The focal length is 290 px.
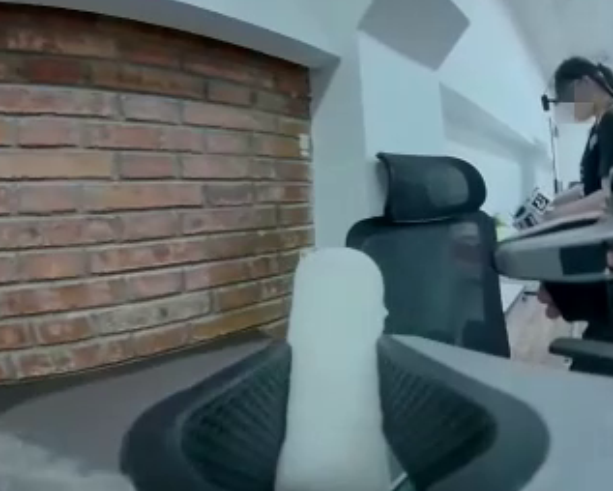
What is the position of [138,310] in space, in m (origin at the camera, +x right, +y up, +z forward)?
(-0.329, -0.136, 0.543)

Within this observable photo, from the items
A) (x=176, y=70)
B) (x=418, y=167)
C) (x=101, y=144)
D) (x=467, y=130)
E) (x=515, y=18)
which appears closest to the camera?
(x=101, y=144)

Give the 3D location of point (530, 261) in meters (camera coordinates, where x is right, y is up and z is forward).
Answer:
(0.153, -0.017, 0.172)

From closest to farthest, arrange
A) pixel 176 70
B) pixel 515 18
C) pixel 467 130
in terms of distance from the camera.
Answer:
pixel 176 70 < pixel 467 130 < pixel 515 18

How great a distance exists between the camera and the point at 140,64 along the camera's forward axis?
1.535 ft

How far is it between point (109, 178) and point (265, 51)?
44.0 cm

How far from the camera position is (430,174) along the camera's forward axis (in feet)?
2.069

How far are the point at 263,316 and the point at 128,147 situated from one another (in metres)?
0.486

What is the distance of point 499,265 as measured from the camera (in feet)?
0.623

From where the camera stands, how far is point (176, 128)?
541mm

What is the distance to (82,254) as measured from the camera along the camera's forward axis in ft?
1.534

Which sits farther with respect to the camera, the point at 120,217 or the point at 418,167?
the point at 418,167

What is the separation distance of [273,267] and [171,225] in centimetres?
26.9

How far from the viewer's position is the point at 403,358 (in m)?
0.092

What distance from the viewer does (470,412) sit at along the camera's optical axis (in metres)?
0.059

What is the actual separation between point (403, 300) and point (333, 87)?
0.539 m

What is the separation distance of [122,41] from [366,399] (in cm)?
68.0

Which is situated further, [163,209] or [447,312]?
[447,312]

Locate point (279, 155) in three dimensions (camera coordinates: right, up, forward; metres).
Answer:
(-0.070, 0.224, 0.705)

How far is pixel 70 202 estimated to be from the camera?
0.442m

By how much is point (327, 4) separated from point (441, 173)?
51.9 cm

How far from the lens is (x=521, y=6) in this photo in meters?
1.712
